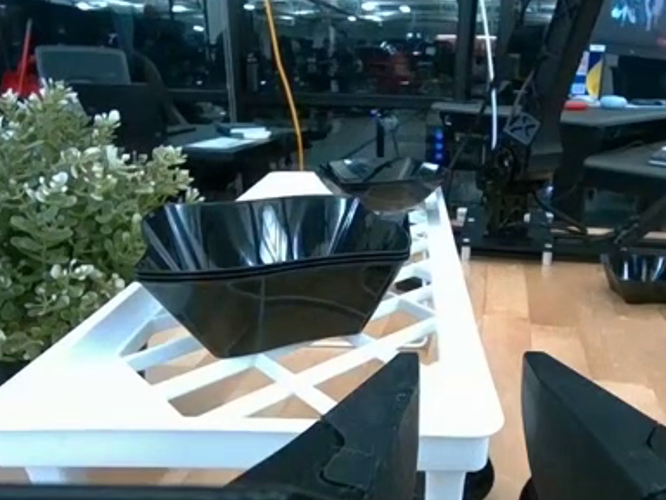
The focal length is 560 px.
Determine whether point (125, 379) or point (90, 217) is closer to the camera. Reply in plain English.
Point (125, 379) is closer to the camera.
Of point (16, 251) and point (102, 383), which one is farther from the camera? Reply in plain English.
Point (16, 251) is deeper.
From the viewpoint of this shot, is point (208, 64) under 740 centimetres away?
yes
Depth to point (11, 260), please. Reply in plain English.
It's roughly 30.1 centimetres from the lens.
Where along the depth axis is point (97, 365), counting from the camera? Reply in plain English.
Approximately 18.9 centimetres.
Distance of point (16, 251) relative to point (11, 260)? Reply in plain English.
Somewhere around 0.5 centimetres.
